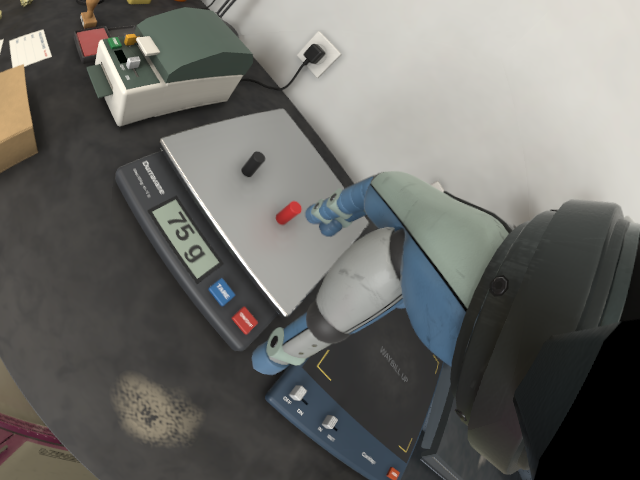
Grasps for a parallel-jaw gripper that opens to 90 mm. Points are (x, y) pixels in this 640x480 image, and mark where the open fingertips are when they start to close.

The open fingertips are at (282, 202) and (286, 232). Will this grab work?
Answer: Yes

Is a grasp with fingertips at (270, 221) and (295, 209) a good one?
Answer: Yes

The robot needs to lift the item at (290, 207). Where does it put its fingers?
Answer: [[274, 205], [293, 228]]

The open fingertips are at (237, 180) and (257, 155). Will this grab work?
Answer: Yes

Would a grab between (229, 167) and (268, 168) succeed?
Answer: Yes

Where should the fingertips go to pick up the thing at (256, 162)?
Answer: [[237, 160], [261, 176]]

